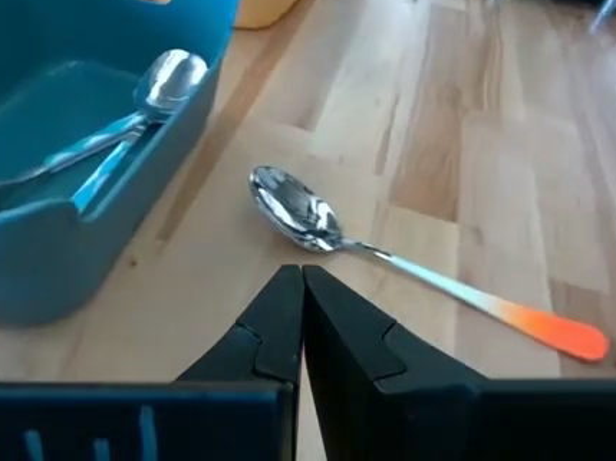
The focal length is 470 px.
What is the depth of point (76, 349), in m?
0.18
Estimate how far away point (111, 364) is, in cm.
17.6
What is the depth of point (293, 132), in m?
0.29
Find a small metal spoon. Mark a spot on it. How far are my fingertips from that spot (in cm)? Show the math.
Where the fingertips would meet: at (304, 288), depth ≈ 11.0 cm
Small metal spoon: at (297, 211), depth ≈ 21.7 cm
Forward = object depth − fingertip depth = 21.7 − 11.0 = 10.7 cm
Right of the fingertips ≈ 0.7 cm
Down from the fingertips ≈ -1.7 cm
Distance = √(forward² + right² + down²) = √(10.7² + 0.7² + (-1.7)²) = 10.9 cm
